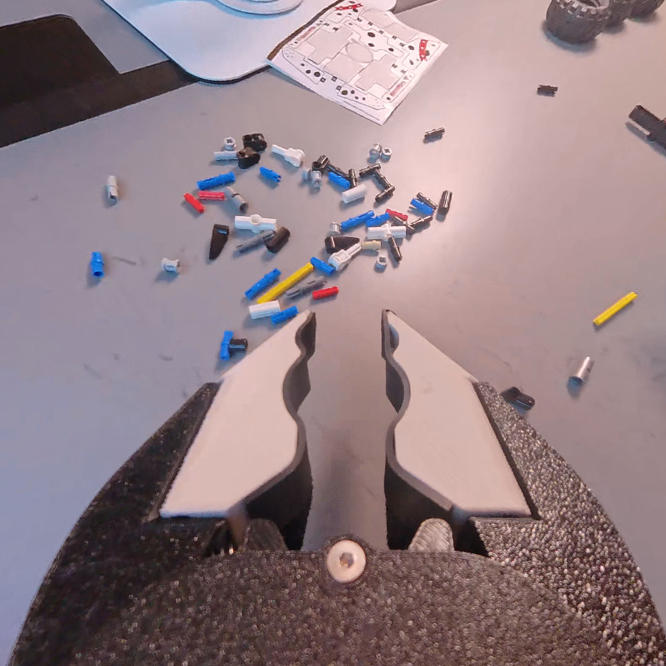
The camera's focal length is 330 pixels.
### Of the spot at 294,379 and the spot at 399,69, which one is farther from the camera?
spot at 399,69

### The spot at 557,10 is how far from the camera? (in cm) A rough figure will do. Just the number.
32

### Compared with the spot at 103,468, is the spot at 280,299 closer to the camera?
no

